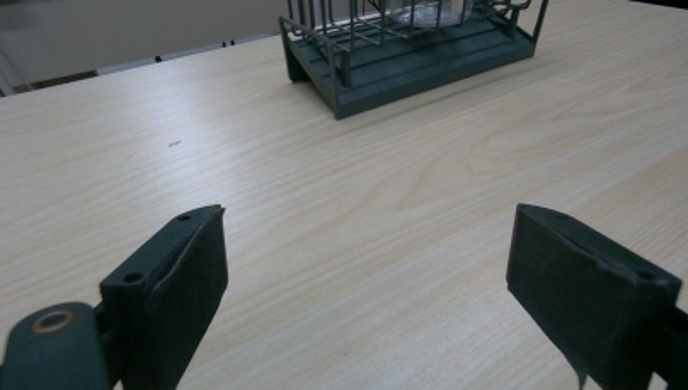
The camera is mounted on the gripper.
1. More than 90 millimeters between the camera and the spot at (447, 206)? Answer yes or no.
yes
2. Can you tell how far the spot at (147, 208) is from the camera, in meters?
The spot at (147, 208) sits about 0.216 meters away.
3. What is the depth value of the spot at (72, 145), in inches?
Its depth is about 10.9 inches.
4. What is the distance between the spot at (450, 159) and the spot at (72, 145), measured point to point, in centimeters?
roughly 28.0 centimeters
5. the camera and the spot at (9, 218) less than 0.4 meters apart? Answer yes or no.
yes
